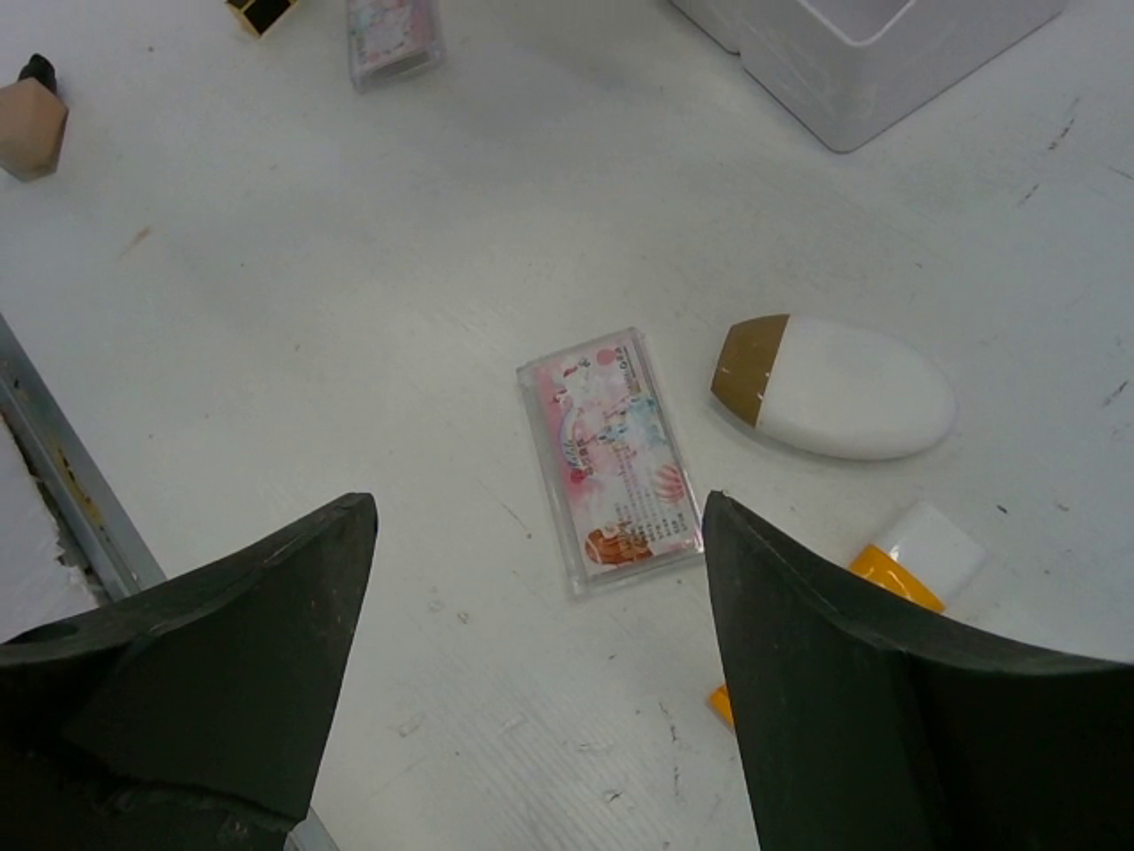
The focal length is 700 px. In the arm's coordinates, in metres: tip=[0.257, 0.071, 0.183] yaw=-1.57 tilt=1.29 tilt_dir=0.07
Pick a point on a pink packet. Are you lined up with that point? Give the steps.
Pink packet: pixel (612, 461)
Going straight down, the gripper lands at: (641, 620)
Gap right in the picture ≈ -0.009 m
Gap up in the picture ≈ 0.069 m
Picture right, in the arm's axes = (cos(yaw), sin(yaw)) = (cos(-1.57), sin(-1.57)) = (0.001, -1.000)
Picture up, in the arm's axes = (-sin(yaw), cos(yaw)) = (1.000, 0.001)
Move = gap right * picture right + gap up * picture up = -0.009 * (0.001, -1.000) + 0.069 * (1.000, 0.001) = (0.069, 0.009) m
New position = tip + move = (0.257, 0.071) + (0.069, 0.009) = (0.326, 0.080) m
Distance to move = sqrt(0.069^2 + 0.009^2) = 0.070 m
Lined up (within 0.02 m)? 0.070 >= 0.02, so no
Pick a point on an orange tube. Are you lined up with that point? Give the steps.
Orange tube: pixel (895, 568)
Going straight down, the gripper lands at: (641, 620)
Gap right in the picture ≈ 0.101 m
Gap up in the picture ≈ 0.014 m
Picture right, in the arm's axes = (cos(yaw), sin(yaw)) = (cos(-1.57), sin(-1.57)) = (0.001, -1.000)
Picture up, in the arm's axes = (-sin(yaw), cos(yaw)) = (1.000, 0.001)
Move = gap right * picture right + gap up * picture up = 0.101 * (0.001, -1.000) + 0.014 * (1.000, 0.001) = (0.014, -0.101) m
New position = tip + move = (0.257, 0.071) + (0.014, -0.101) = (0.271, -0.030) m
Distance to move = sqrt(0.014^2 + (-0.101)^2) = 0.102 m
Lined up (within 0.02 m)? 0.102 >= 0.02, so no
